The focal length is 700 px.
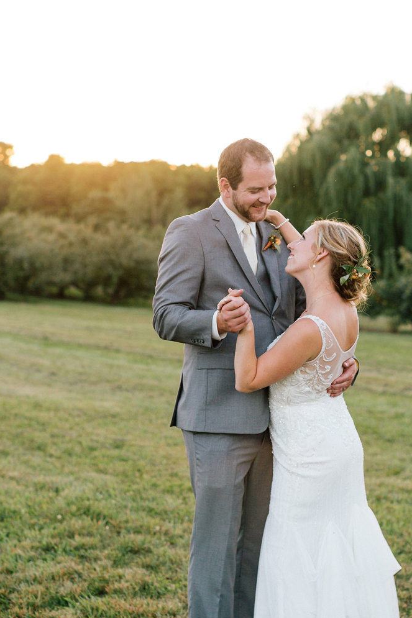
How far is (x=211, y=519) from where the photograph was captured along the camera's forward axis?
10.1 ft

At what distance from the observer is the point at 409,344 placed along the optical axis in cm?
1810

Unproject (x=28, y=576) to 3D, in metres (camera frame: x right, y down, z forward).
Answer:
(-1.00, 1.51, 4.03)

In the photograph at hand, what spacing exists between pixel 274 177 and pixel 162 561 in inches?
97.8

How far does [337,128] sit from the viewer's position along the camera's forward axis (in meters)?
23.7

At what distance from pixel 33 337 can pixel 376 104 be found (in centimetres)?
1404

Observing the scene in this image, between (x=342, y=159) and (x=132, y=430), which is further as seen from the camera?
(x=342, y=159)

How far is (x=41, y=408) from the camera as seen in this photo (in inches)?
346

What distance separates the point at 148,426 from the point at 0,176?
55.9m

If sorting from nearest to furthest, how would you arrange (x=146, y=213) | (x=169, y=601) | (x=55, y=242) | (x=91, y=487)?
(x=169, y=601) → (x=91, y=487) → (x=55, y=242) → (x=146, y=213)

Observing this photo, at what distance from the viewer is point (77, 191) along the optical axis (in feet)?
184

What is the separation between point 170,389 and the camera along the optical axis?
10.6 meters

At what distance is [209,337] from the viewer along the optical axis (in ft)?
9.47

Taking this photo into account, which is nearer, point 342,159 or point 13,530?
point 13,530

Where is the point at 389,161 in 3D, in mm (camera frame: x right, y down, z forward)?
(5934, -4753, 22444)

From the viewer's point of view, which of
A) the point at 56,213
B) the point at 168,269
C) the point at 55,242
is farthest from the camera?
the point at 56,213

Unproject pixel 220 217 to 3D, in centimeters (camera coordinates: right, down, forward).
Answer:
(7, -42, 317)

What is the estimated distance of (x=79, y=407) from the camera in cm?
901

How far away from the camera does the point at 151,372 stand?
12271 millimetres

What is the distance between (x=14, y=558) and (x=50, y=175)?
5678cm

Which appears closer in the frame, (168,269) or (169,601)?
(168,269)

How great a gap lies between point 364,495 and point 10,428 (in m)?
5.40

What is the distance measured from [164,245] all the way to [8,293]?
31891 mm
